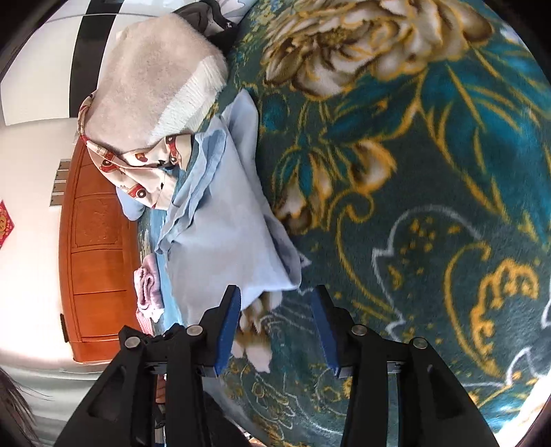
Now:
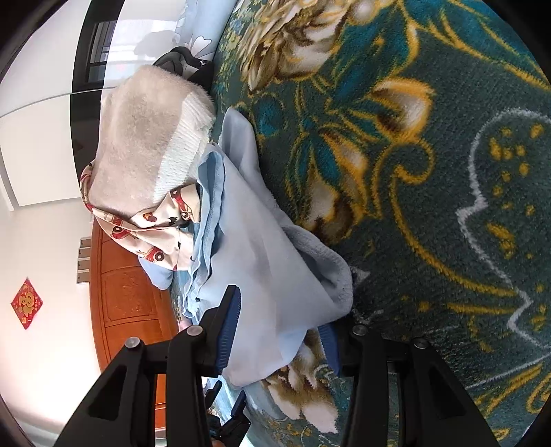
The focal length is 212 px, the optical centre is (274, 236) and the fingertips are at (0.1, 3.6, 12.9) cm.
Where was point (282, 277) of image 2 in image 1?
[253, 247]
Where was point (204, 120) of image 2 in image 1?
[215, 83]
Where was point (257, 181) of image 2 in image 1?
[250, 166]
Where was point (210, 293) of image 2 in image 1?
[187, 239]
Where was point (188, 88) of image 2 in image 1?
[208, 52]
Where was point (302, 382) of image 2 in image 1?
[250, 326]
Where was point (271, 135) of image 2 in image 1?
[271, 131]
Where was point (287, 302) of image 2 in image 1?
[253, 266]
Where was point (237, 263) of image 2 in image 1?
[217, 222]
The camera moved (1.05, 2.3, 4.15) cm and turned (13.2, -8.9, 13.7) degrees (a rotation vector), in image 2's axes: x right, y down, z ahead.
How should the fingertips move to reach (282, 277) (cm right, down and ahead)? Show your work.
Match in image 1: (253, 247)
Lens distortion: small
With the camera's turn undone = (253, 247) rotated by (-13.2, 8.9, -13.7) degrees = (295, 298)
Shift in y = 298 − 277 = 21 px
Pixels from centre = 298 − 236 = 62 px
Depth = (focal length × move down − pixels from centre × move ahead) ÷ shift = (212 × 2.3 − 62 × 4.15) ÷ 21 = (487.6 − 257.3) ÷ 21 = 230.3 ÷ 21 = 11.0 cm
Right of the camera = (x − centre x) × depth ÷ focal length = (282 − 274) × 11.0 ÷ 212 = 0.4 cm
Down from the camera = (y − centre y) × depth ÷ focal length = (277 − 236) × 11.0 ÷ 212 = 2.1 cm
Offset = (right, down, depth) − fingertips = (0.4, 2.1, 11.0) − (0.1, 3.6, 12.9) = (0.3, -1.5, -1.9) cm
Is that point where the fingertips would close? no
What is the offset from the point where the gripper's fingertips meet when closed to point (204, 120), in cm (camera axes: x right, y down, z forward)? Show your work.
Match in image 1: (215, 83)
Lens distortion: too large to triangulate
Depth ≈ 24.1 cm
Right of the camera ≈ -9.4 cm
Down from the camera ≈ -15.5 cm
Offset = (right, down, depth) − fingertips = (-9.4, -15.5, 24.1) − (0.1, 3.6, 12.9) = (-9.5, -19.1, 11.2) cm
Is that point where the fingertips would close? no
